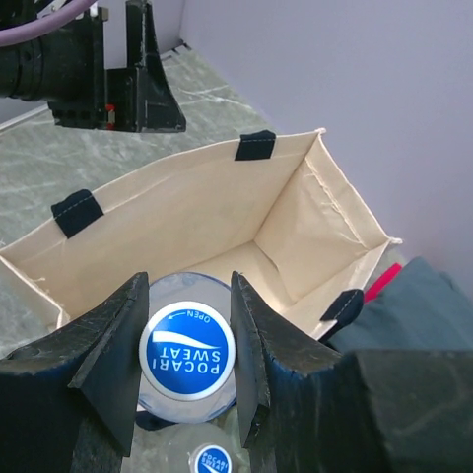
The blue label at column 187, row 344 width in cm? ~2.3 centimetres.
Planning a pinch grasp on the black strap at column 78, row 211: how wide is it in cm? ~3.6 centimetres.
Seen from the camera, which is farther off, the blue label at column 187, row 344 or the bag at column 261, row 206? The bag.
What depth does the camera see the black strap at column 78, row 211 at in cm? ~32.2 centimetres.
